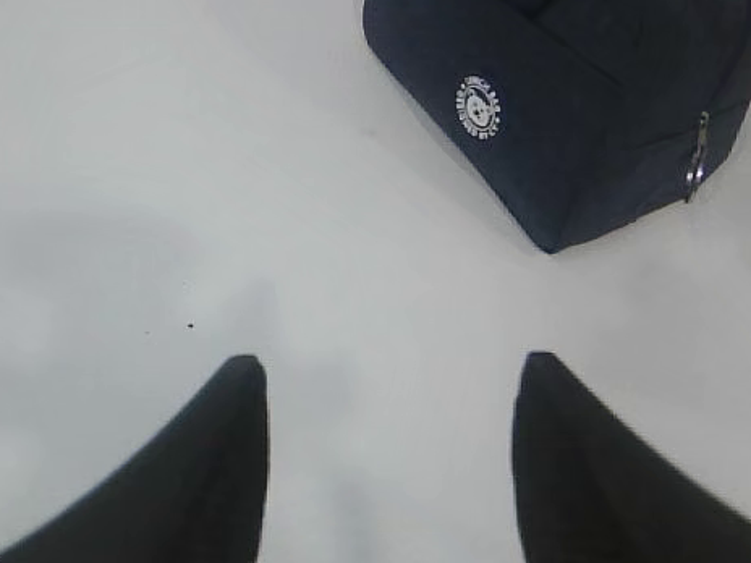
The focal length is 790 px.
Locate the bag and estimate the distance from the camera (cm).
x=588, y=20, 35.6 cm
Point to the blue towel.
not found
